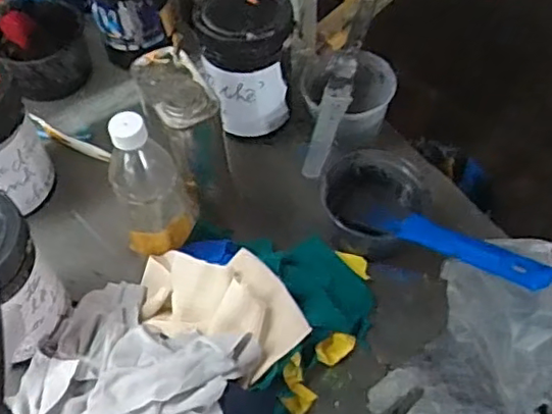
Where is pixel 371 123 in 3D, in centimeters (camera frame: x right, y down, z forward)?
(11.4, -9.9, 74.6)

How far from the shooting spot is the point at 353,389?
60.8 centimetres

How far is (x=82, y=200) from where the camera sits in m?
0.754

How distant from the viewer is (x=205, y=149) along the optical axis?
2.156ft

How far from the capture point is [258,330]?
59.4 centimetres

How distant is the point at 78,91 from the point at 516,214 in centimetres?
136.4

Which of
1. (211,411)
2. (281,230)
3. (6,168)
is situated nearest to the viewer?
(211,411)

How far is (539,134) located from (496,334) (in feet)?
4.458

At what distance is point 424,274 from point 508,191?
1.282 m

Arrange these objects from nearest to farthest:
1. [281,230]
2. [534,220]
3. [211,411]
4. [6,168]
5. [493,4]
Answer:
[211,411]
[6,168]
[281,230]
[534,220]
[493,4]

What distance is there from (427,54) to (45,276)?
1.866 metres

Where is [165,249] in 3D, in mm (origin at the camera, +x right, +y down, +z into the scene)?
(-113, 43, 648)

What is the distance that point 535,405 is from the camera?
0.530 metres

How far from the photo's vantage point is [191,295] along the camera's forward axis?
0.615 meters

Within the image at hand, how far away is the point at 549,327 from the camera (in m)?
0.556

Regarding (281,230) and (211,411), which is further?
(281,230)

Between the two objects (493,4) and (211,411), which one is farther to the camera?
(493,4)

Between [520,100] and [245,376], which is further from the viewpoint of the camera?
[520,100]

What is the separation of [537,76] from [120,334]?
1613mm

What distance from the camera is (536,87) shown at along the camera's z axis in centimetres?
182.7

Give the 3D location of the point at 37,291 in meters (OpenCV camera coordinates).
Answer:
(-0.217, 0.077, 0.578)

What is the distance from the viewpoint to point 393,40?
230.0 centimetres

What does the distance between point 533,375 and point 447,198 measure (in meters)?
0.228
